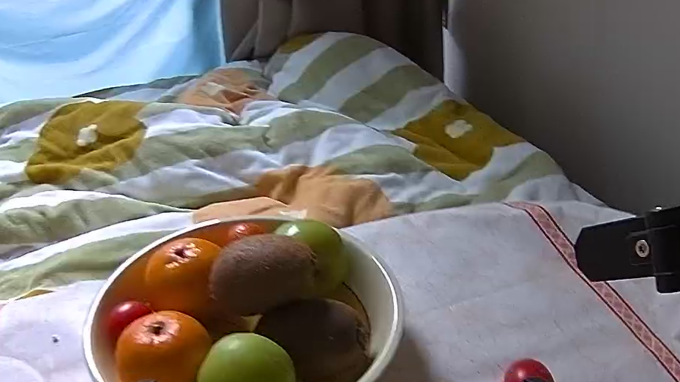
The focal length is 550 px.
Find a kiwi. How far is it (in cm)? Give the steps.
Position in the image: (260, 272)
Edges: (210, 289), (314, 255)
Size in pixels = √((314 − 210)² + (289 − 255)²) = 109 px
True size ≈ 6.4 cm
Distance = focal length × true size ÷ size in pixels = 550 × 6.4 ÷ 109 = 32.3 cm
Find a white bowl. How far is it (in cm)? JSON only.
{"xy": [370, 279], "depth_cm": 37.0}
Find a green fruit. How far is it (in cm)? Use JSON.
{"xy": [244, 375], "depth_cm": 26.9}
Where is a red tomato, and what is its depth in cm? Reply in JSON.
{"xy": [126, 312], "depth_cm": 33.1}
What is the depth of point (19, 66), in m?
1.30
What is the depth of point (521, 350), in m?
0.35
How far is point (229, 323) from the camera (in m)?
0.34
